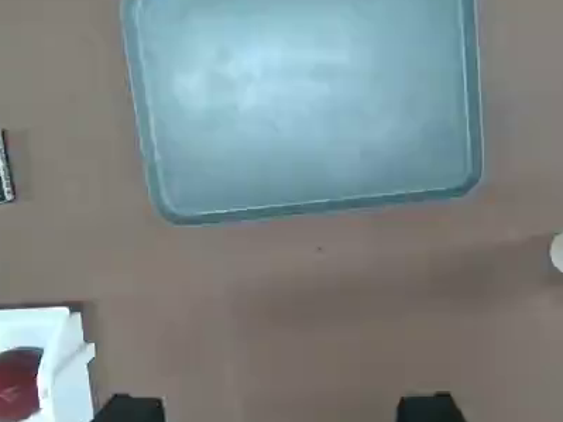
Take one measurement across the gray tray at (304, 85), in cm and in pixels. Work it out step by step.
True size ≈ 35.5 cm
Edges: (134, 104), (477, 66)
Apparent size = √((477 − 134)² + (104 − 66)²) = 345 px
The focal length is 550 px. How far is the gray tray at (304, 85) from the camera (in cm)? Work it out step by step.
Depth = focal length × true size / apparent size = 550 × 35.5 / 345 = 56.6 cm
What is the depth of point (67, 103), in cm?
56.2
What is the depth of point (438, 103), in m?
0.563
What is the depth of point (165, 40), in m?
0.548
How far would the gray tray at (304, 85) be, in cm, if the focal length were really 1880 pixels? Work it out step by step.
Depth = focal length × true size / apparent size = 1880 × 35.5 / 345 = 193.4 cm
